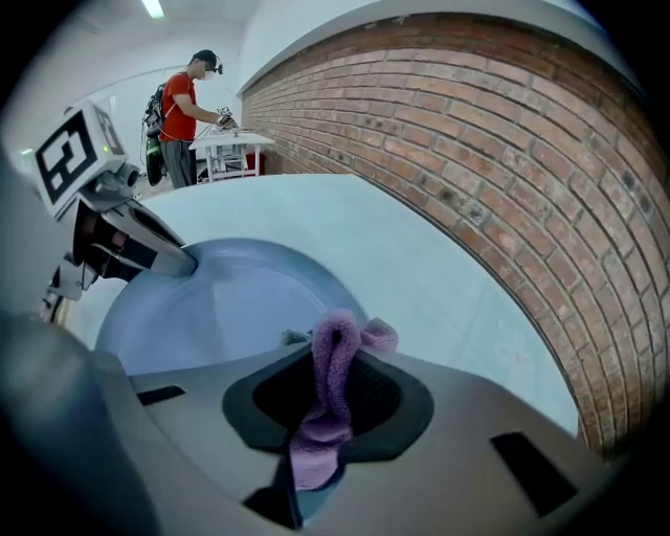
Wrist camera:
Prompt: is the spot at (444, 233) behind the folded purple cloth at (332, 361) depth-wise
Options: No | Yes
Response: Yes

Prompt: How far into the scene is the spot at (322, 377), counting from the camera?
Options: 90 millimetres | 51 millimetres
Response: 90 millimetres

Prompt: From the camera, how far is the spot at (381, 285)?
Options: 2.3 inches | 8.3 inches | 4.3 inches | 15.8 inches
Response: 8.3 inches

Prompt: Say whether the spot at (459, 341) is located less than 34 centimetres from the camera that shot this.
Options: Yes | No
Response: Yes

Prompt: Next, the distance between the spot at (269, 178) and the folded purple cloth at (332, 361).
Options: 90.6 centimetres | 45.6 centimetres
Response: 45.6 centimetres

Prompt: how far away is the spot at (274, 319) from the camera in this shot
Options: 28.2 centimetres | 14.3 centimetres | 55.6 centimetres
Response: 14.3 centimetres

